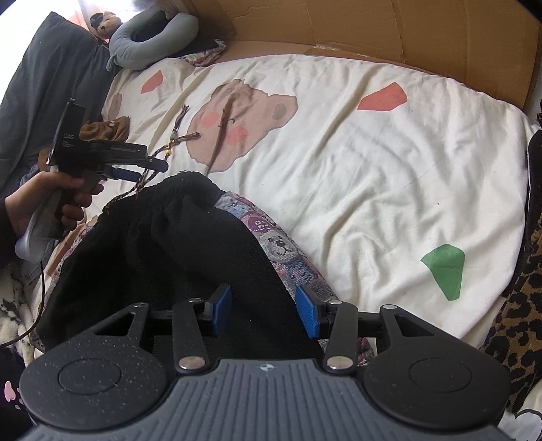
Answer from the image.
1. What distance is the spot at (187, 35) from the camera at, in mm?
517
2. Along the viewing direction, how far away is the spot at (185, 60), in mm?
532
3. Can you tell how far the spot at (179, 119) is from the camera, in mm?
441
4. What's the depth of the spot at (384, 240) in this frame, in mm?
227
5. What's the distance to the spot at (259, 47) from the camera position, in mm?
526
